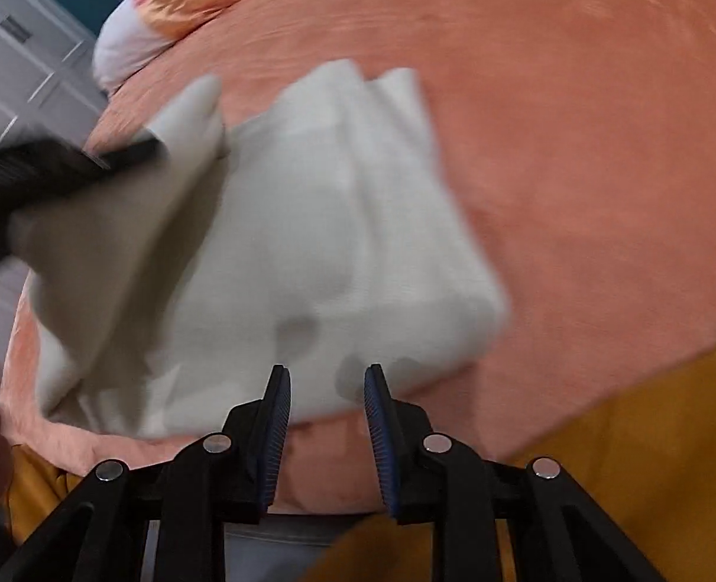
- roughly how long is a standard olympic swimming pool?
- 50 metres
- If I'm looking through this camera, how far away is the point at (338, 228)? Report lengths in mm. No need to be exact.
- 196 millimetres
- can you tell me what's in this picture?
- a black gripper is over a pale grey piece of fabric on a soft coral-orange surface, with another dark tool at the left and mustard-coloured fabric near the bottom.
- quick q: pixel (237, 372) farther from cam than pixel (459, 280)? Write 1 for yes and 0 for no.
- 1
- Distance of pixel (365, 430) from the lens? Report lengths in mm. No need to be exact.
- 161 millimetres
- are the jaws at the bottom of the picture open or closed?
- open
